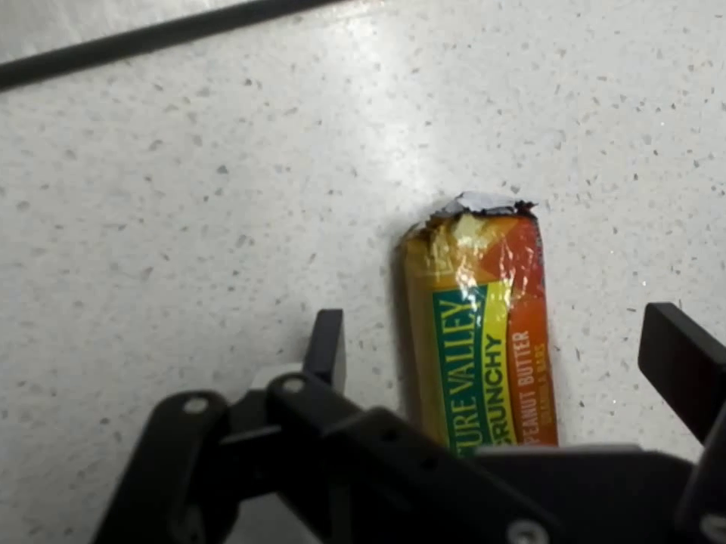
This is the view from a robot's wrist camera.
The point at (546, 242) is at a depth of 18.6 cm.
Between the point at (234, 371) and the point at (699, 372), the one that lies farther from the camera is the point at (234, 371).
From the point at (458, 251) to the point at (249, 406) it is 7.5 cm.
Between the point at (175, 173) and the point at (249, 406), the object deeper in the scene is the point at (175, 173).
